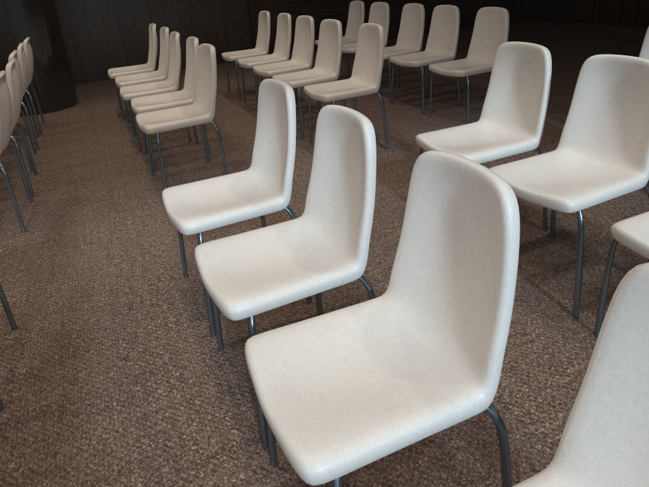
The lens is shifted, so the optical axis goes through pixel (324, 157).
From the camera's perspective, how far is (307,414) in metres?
1.15

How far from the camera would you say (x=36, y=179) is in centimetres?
412

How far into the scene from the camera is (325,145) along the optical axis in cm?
191

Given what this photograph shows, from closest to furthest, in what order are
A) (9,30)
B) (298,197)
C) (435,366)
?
(435,366), (298,197), (9,30)

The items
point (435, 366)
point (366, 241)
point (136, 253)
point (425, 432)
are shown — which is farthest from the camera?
point (136, 253)

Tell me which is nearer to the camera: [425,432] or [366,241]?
[425,432]

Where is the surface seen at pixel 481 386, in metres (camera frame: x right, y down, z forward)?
(0.33, 0.48, 1.16)

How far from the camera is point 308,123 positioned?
5000mm

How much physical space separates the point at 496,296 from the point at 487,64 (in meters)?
3.70

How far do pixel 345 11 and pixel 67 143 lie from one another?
5.61 meters

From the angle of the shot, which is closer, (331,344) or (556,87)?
(331,344)

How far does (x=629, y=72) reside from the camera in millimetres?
2212

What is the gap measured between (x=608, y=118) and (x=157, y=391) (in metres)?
2.05

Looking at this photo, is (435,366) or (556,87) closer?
(435,366)

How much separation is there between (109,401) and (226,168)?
1968 millimetres

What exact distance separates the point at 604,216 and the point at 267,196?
5.86 ft

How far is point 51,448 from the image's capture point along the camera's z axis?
171 cm

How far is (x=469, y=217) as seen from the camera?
1265 millimetres

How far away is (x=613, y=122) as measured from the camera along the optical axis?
7.55 ft

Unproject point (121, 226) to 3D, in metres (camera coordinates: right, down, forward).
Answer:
(-1.17, 0.40, 3.21)

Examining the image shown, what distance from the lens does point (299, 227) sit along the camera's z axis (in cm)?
196

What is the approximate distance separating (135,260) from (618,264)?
7.46 ft

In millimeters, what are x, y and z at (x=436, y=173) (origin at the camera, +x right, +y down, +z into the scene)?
(269, 38, 1336)
